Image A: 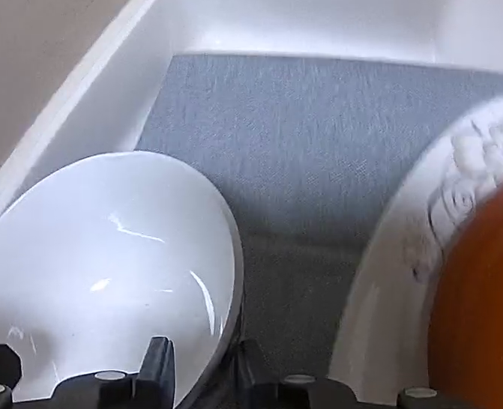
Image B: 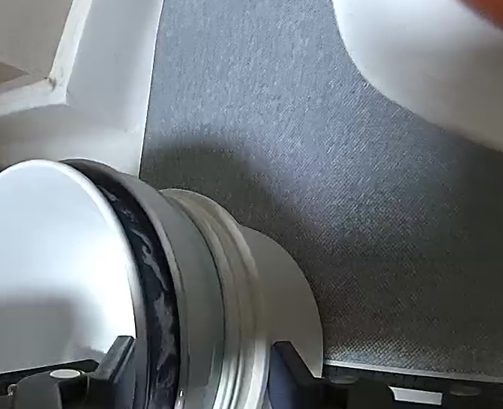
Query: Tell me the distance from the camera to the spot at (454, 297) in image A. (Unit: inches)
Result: 7.0 inches.
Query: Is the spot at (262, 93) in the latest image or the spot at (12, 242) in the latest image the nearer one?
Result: The spot at (12, 242) in the latest image.
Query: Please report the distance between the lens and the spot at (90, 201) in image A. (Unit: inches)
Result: 7.4 inches.
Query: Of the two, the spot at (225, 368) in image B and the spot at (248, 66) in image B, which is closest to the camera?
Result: The spot at (225, 368) in image B.
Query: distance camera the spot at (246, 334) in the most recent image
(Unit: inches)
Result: 5.9 inches.
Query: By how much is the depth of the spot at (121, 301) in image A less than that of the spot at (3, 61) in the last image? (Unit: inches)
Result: 3.0 inches.
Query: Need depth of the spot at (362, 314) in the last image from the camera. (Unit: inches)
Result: 7.5 inches.
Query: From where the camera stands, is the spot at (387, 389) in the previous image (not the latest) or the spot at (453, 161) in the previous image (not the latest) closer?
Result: The spot at (387, 389) in the previous image (not the latest).
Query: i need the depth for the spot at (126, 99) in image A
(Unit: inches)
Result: 11.0 inches.
